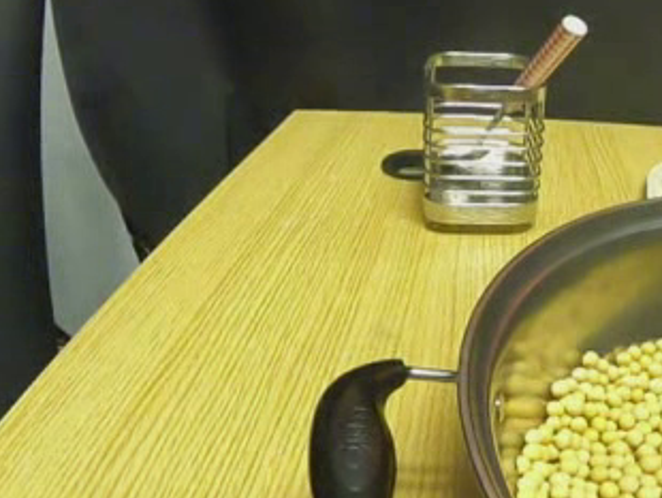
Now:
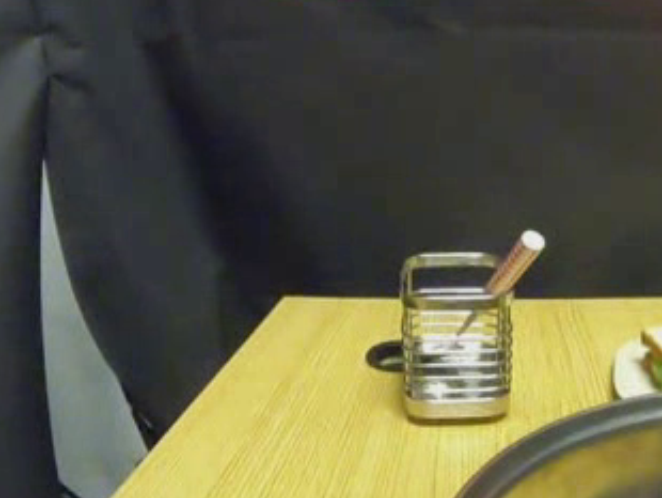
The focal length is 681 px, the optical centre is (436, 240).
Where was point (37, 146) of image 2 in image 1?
out of view
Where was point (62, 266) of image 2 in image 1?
[65, 93]
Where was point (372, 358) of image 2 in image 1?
[389, 166]
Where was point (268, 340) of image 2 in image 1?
[276, 149]
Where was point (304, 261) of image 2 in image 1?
[318, 81]
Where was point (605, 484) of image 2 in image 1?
[646, 295]
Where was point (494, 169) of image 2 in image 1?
out of view
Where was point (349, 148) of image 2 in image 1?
out of view
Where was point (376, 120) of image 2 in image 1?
out of view
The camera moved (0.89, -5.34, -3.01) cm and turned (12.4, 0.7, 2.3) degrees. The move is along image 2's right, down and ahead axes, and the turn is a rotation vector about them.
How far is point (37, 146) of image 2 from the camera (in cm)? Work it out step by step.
In image 1: out of view, so can't triangulate
Depth by eye ≈ 66.5 cm
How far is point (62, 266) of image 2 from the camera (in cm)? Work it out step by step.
In image 1: (65, 93)
Lens distortion: too large to triangulate
Depth by eye ≈ 73.2 cm
